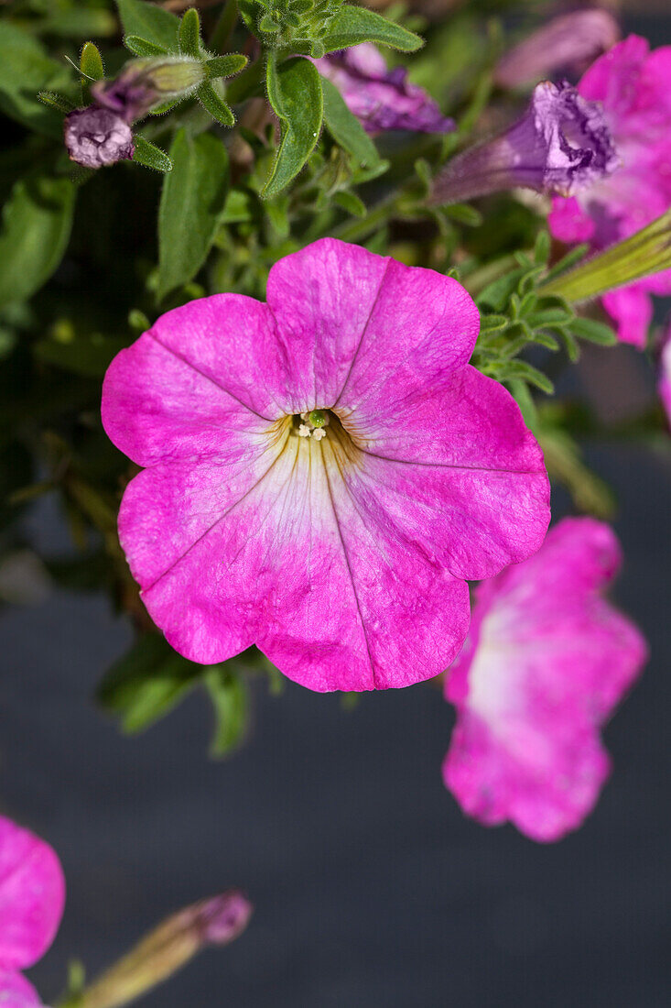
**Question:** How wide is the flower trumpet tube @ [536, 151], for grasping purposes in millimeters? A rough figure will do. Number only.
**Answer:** 17

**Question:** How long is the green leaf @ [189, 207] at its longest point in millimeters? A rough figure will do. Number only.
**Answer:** 27

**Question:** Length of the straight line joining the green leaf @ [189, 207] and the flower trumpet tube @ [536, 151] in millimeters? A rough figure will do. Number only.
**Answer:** 58

